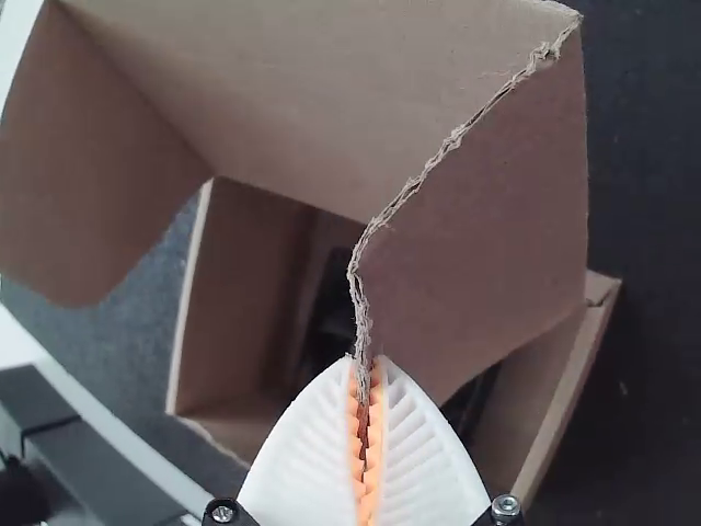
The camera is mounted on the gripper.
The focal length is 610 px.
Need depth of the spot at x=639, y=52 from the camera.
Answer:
23.7 cm.
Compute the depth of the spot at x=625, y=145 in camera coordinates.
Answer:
24.7 cm.
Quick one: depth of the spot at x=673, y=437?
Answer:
24.4 cm.
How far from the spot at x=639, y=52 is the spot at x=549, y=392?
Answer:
17.2 cm.
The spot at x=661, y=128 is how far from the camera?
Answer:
23.7 cm.
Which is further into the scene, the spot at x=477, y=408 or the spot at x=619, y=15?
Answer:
The spot at x=477, y=408.
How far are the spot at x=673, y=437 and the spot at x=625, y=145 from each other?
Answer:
14.2 cm.
